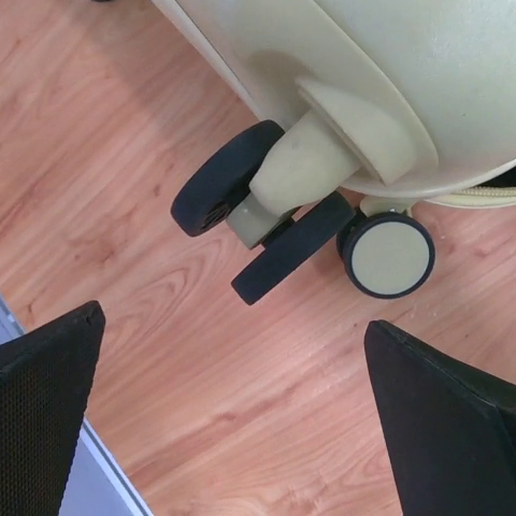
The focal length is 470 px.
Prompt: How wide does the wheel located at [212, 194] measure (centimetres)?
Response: 1.9cm

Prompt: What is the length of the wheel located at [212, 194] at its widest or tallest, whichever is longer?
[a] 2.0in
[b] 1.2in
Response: a

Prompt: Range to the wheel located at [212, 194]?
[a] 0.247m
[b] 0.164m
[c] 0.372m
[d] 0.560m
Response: b

